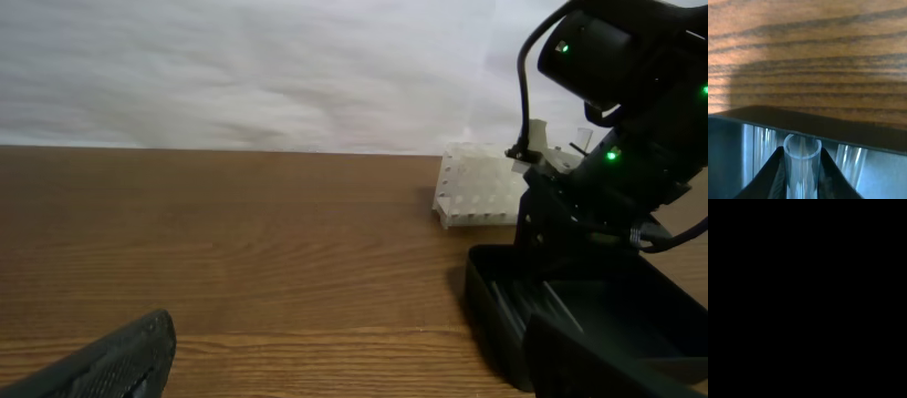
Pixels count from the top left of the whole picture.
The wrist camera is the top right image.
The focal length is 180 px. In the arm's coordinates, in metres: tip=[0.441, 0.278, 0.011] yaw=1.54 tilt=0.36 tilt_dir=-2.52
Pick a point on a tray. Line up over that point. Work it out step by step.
Tray: pixel (708, 149)
Spot straight below the gripper: (810, 137)
Gap right in the picture ~ -0.058 m
Gap up in the picture ~ -0.003 m
Picture right, in the arm's axes = (cos(yaw), sin(yaw)) = (cos(1.54), sin(1.54)) = (0.031, 1.000)
Picture up, in the arm's axes = (-sin(yaw), cos(yaw)) = (-1.000, 0.031)
Move = gap right * picture right + gap up * picture up = -0.058 * (0.031, 1.000) + (-0.003) * (-1.000, 0.031) = (0.001, -0.058) m
New position = tip + move = (0.441, 0.278) + (0.001, -0.058) = (0.442, 0.220) m
Length of the move = sqrt(0.001**2 + (-0.058)**2) = 0.058 m
Lined up before moving (within 0.02 m)? 0.058 >= 0.02, so no
